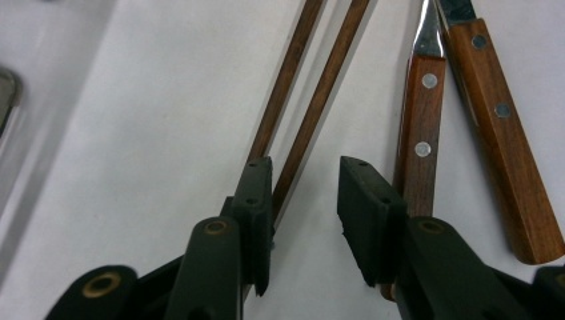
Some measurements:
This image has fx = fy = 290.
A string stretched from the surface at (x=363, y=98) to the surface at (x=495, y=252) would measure 8.6 cm.
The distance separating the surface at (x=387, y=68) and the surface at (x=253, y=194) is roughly 8.4 cm.
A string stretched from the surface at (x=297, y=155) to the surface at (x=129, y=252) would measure 8.6 cm.
